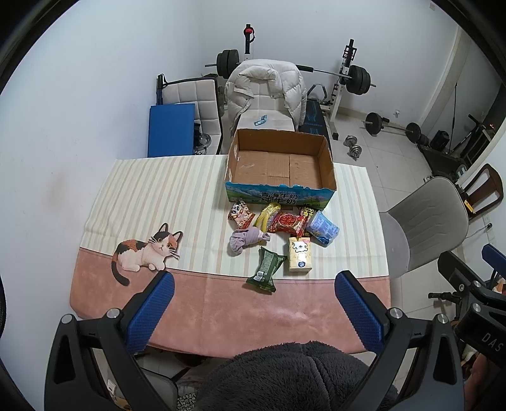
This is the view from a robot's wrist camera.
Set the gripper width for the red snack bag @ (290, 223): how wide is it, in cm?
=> About 5.9 centimetres across.
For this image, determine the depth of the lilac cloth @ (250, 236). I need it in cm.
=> About 52.0 centimetres from the camera.
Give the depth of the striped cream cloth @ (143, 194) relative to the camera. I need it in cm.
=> 62.9 centimetres or so.
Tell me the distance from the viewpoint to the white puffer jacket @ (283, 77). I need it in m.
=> Depth: 1.092 metres.
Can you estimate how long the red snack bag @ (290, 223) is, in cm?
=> It's 9.6 centimetres long.
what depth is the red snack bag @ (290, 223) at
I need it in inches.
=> 21.1 inches or so.
